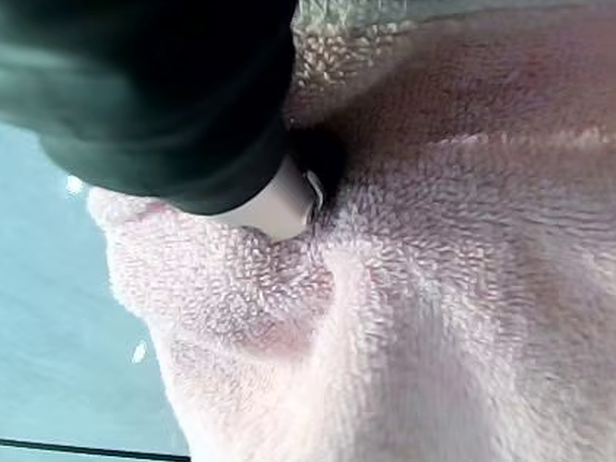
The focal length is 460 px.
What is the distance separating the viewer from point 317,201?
9.2 cm

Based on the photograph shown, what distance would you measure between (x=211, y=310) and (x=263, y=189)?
0.032 metres

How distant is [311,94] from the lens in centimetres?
9.6

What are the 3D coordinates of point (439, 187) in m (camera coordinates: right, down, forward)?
(0.026, -0.009, 0.090)

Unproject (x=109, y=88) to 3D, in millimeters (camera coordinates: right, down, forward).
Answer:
(-23, -17, 56)

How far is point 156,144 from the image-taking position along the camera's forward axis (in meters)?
0.066

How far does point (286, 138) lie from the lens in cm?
9.4

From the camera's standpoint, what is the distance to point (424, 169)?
91mm

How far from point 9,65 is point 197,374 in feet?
0.290

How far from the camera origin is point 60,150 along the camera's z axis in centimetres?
6.8

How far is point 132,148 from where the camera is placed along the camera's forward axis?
66 millimetres

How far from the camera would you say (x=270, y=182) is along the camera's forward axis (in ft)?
0.303

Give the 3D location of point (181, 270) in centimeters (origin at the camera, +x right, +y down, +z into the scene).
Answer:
(-2.8, 0.9, 10.7)

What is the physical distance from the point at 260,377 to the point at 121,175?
63 mm

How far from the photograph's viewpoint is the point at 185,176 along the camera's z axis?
7.7 cm
